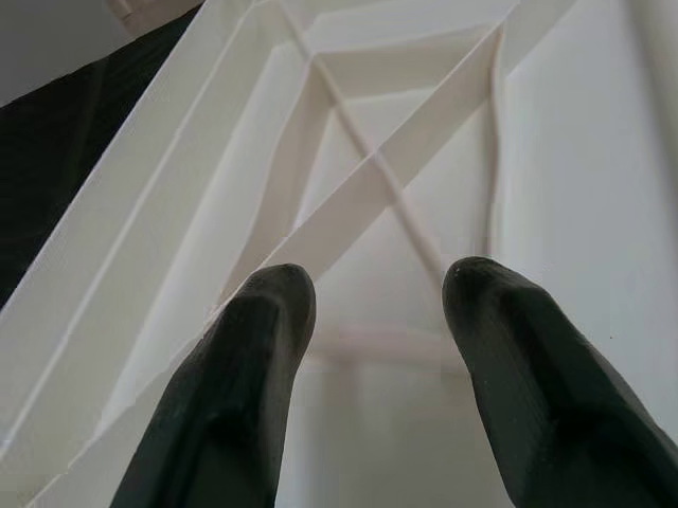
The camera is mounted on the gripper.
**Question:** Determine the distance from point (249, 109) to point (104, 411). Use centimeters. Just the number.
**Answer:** 16.7

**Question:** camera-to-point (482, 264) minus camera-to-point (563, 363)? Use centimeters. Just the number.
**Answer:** 3.0

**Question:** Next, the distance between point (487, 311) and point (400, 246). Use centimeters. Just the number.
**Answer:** 7.7

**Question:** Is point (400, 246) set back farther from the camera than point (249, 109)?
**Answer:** no

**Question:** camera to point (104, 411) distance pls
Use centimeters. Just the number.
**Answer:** 16.5

